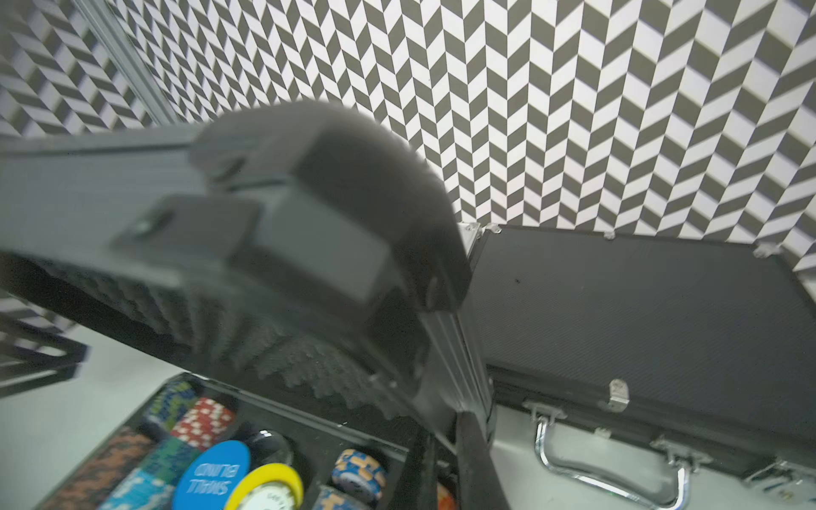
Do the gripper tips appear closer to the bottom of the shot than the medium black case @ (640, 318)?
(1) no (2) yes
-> (2)
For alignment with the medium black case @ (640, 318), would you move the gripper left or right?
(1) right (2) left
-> (1)
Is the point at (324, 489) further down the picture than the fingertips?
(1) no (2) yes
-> (2)
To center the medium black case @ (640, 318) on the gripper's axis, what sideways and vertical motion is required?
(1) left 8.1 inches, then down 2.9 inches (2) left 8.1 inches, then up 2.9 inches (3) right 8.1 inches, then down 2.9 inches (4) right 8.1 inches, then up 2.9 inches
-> (3)
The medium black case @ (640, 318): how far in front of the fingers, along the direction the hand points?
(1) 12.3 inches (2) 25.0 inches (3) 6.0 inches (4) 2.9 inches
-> (3)
